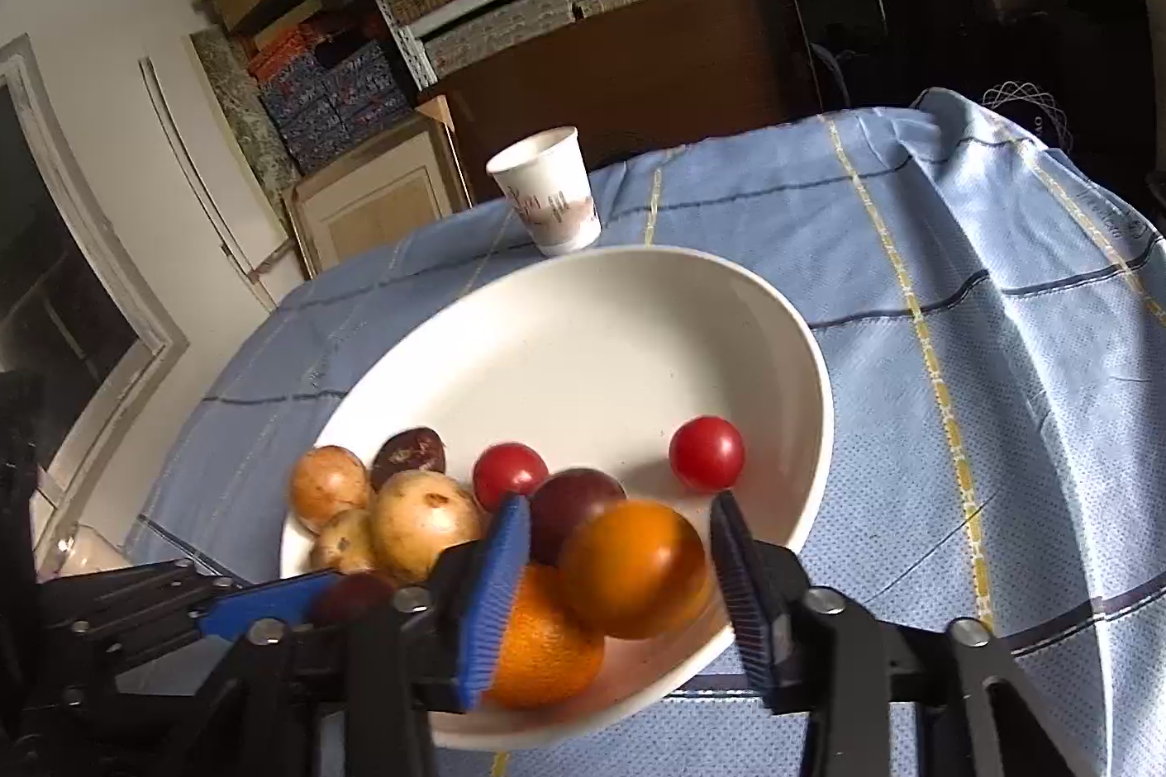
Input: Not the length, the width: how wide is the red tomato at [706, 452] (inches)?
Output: 1.1 in
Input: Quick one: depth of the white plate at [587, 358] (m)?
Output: 0.269 m
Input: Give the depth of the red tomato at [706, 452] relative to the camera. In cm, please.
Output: 17.2 cm
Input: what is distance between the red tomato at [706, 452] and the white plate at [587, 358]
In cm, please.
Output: 11.3 cm
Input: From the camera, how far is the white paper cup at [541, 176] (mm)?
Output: 339 mm
